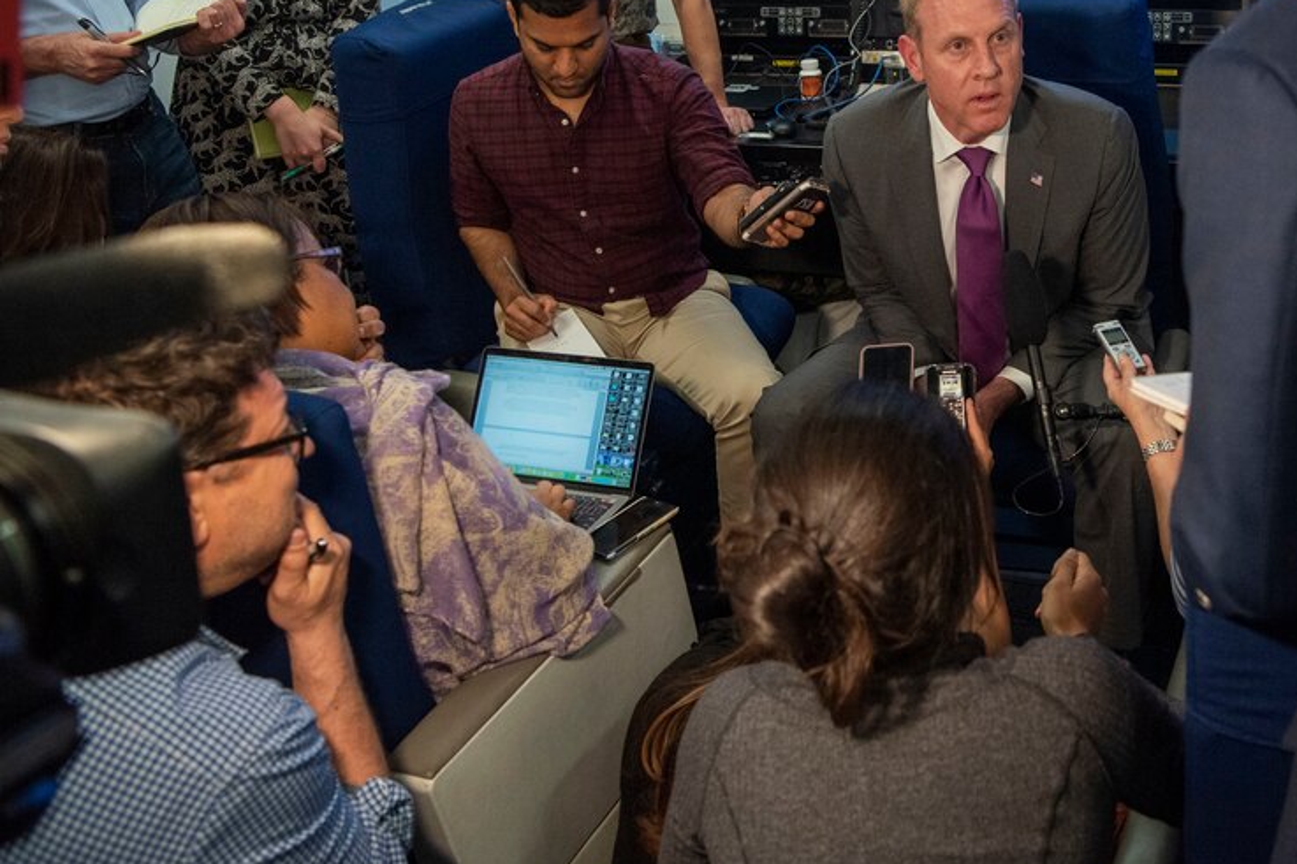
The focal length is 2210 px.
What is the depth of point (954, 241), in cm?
331.4
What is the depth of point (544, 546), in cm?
259.2
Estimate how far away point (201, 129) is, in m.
3.678
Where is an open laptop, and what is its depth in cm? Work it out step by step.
Location: (572, 435)
Edges: (498, 349), (653, 527)
Apparent span = sqrt((653 - 498)^2 + (527 - 349)^2) = 236 px
True span ≈ 31.4 cm
Depth = focal length * true span / apparent span = 2210 * 31.4 / 236 = 294.0 cm
